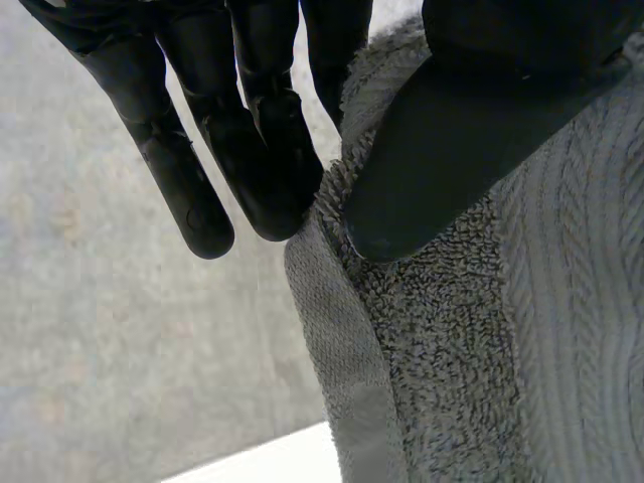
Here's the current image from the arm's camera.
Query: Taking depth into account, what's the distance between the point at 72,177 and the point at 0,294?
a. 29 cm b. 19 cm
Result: b
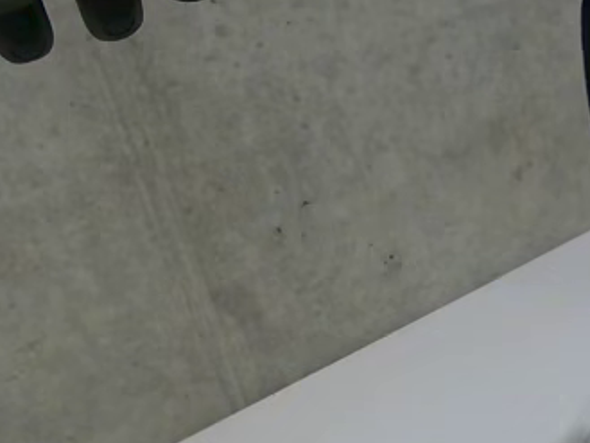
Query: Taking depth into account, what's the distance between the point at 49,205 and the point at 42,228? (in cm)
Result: 2 cm
